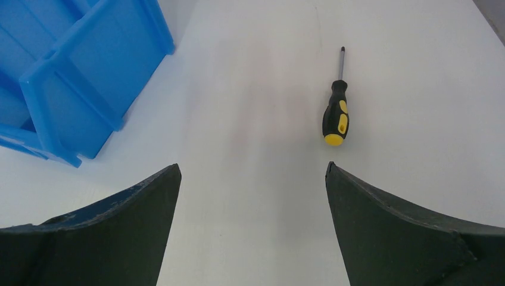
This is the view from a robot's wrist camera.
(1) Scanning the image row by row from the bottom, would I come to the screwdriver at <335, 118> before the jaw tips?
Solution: Nope
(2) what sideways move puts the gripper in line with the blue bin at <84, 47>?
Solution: Left 0.159 m
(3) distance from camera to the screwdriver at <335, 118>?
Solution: About 0.257 m
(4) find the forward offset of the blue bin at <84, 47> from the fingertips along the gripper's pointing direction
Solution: About 0.141 m
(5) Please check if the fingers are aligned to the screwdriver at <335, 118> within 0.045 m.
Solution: Nope
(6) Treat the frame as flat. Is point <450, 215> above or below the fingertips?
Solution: Below
